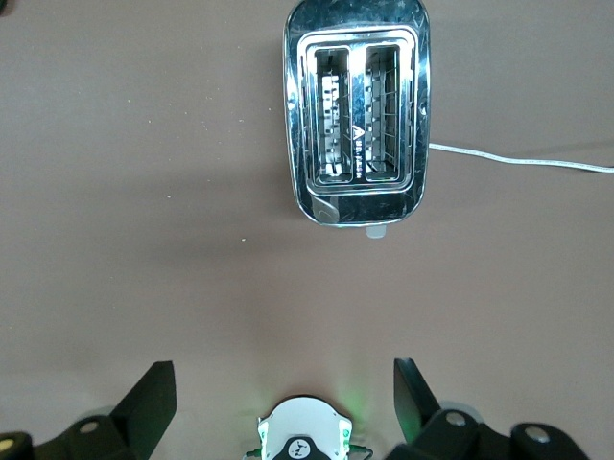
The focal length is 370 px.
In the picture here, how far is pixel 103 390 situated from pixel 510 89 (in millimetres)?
911

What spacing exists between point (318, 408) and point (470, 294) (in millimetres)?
359

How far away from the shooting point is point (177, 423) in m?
0.757

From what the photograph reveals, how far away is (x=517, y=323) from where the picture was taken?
0.665m

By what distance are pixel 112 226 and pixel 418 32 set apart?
55.2cm

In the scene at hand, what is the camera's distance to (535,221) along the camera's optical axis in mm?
607

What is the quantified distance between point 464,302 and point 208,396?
0.523 meters

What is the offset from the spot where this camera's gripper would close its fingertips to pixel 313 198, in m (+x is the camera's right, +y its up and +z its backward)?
(0.015, 0.097, -0.257)

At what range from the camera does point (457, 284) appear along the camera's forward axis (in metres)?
0.645

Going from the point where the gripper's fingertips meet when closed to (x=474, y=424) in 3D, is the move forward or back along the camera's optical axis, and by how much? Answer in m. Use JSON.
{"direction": "back", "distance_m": 0.061}

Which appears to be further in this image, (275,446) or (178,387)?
(178,387)

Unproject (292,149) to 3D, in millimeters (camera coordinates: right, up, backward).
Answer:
(-19, 90, -408)

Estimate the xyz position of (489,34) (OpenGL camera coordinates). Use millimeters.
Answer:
(258, 283, -526)

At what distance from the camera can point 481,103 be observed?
0.554 metres

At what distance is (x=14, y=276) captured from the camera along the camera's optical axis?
0.665 meters

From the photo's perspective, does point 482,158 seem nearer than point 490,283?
Yes

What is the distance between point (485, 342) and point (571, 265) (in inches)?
7.76

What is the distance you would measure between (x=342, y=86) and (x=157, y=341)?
0.572 meters

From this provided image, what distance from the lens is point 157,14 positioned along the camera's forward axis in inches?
20.94

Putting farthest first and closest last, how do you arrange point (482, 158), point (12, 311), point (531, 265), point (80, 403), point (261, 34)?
point (80, 403)
point (12, 311)
point (531, 265)
point (482, 158)
point (261, 34)

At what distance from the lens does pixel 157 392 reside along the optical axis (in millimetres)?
132

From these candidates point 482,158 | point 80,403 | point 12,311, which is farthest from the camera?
point 80,403

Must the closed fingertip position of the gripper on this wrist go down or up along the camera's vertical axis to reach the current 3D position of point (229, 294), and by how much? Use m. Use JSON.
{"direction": "down", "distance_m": 0.053}

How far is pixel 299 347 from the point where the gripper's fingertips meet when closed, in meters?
0.553

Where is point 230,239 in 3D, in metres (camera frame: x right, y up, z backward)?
(-0.134, -0.013, -0.632)

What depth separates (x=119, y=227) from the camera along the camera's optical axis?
0.631m

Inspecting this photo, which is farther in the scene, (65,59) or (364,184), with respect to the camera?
(65,59)
